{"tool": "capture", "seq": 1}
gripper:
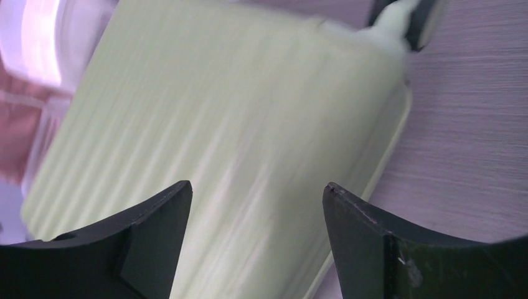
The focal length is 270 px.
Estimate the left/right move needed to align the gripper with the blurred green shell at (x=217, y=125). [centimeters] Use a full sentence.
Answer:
The side offset from the fingertips to the blurred green shell at (x=217, y=125) works out to 3.5 cm left.
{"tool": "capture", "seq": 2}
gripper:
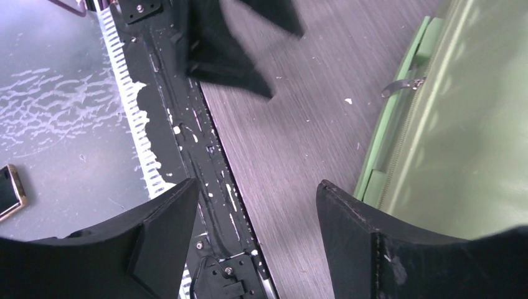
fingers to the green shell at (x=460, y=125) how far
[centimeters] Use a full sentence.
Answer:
From the end effector fingertips to the green shell at (x=460, y=125) it is 13.5 cm.
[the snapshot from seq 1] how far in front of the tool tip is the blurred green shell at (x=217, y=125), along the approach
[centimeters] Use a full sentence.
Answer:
Ignoring sideways offset, the blurred green shell at (x=217, y=125) is ahead of the fingertips along the gripper's axis by 9.4 cm.
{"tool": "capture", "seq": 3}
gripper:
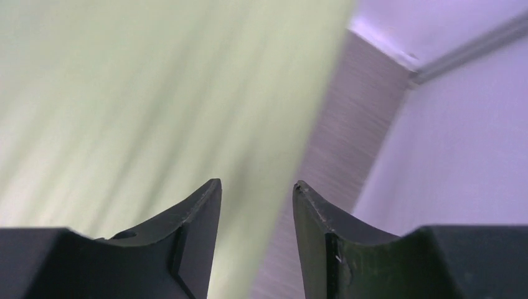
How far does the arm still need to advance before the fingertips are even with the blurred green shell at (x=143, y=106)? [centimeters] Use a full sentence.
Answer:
Along the tool axis, the blurred green shell at (x=143, y=106) sits beyond the tool tip by 9.9 cm.
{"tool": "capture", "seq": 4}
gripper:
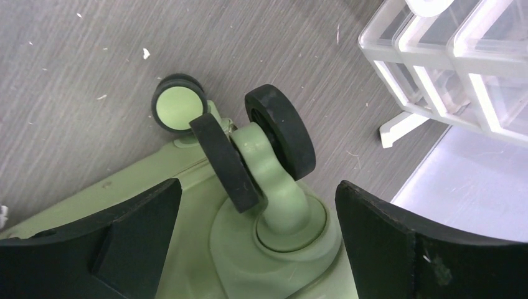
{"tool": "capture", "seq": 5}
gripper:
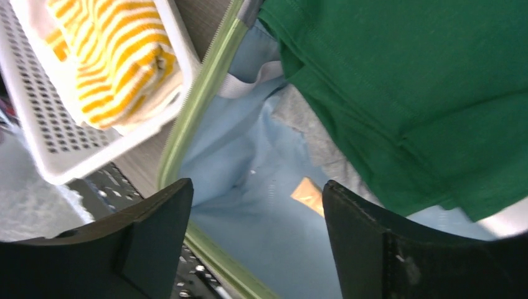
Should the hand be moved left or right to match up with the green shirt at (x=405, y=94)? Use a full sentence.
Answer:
With the gripper as reference, the green shirt at (x=405, y=94) sits to the right.
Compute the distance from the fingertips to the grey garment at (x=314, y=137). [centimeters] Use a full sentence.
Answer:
Measured at the fingertips, my distance to the grey garment at (x=314, y=137) is 13.5 cm.
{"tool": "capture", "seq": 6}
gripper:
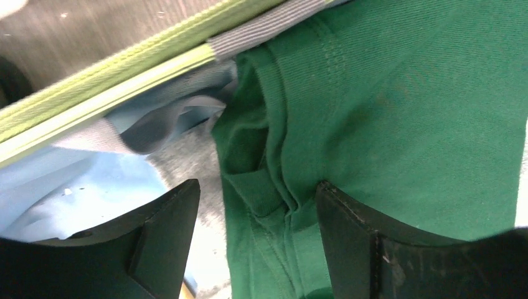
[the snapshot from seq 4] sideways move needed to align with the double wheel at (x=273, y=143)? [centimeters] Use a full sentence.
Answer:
The sideways correction needed to align the end effector with the double wheel at (x=273, y=143) is 1.0 cm right.
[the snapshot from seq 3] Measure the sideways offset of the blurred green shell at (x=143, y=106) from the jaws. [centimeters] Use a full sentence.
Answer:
The TCP must translate sideways to align with the blurred green shell at (x=143, y=106), by 9.8 cm left.
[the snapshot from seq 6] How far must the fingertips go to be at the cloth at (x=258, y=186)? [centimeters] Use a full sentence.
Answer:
Measured at the fingertips, my distance to the cloth at (x=258, y=186) is 1.9 cm.
